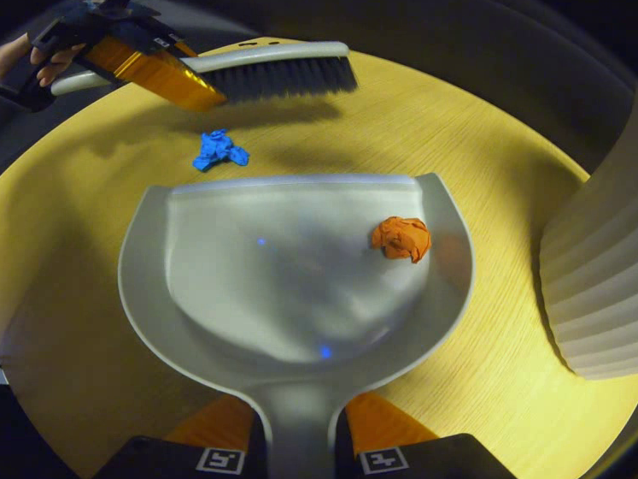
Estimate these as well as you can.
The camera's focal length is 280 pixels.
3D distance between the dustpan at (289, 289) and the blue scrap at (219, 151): 14.4 centimeters
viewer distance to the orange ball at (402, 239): 15.3 centimeters
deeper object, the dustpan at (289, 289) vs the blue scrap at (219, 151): the blue scrap
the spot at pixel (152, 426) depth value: 9.9 centimeters
